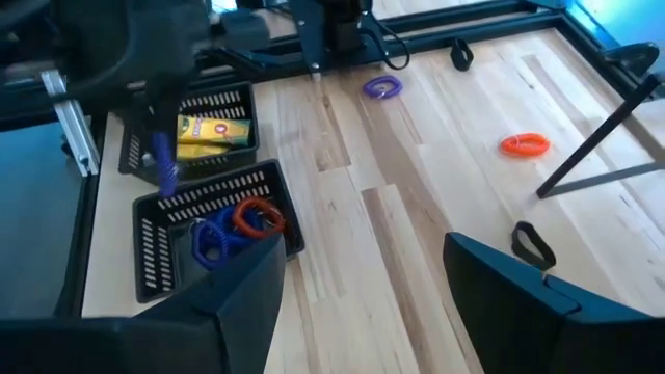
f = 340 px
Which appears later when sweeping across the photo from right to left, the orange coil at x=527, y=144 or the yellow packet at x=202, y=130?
The yellow packet
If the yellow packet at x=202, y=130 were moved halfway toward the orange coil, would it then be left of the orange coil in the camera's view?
Yes
